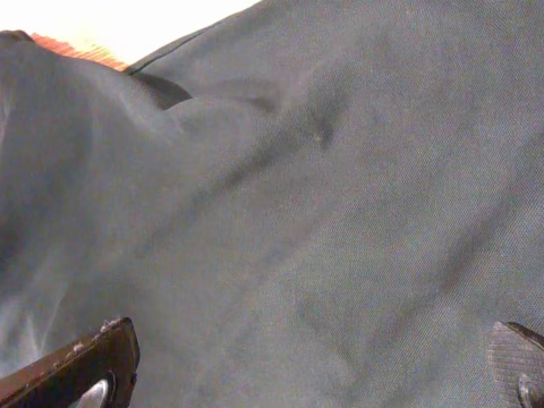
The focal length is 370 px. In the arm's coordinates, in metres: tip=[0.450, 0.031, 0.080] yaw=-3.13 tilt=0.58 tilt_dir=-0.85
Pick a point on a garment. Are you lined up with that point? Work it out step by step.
Garment: at (368, 176)
Spot straight below the gripper: (395, 275)
Offset right in the picture: about -0.013 m
Offset up in the picture: about 0.048 m
Picture right, in the arm's axes = (cos(yaw), sin(yaw)) = (cos(-3.13), sin(-3.13)) = (-1.000, -0.012)
Picture up, in the arm's axes = (-sin(yaw), cos(yaw)) = (0.012, -1.000)
Move = offset right * picture right + offset up * picture up = -0.013 * (-1.000, -0.012) + 0.048 * (0.012, -1.000) = (0.014, -0.048) m
Target = tip + move = (0.450, 0.031) + (0.014, -0.048) = (0.464, -0.017) m
Distance to move = sqrt(0.014^2 + (-0.048)^2) = 0.050 m
Lined up (within 0.02 m)? 0.050 >= 0.02, so no
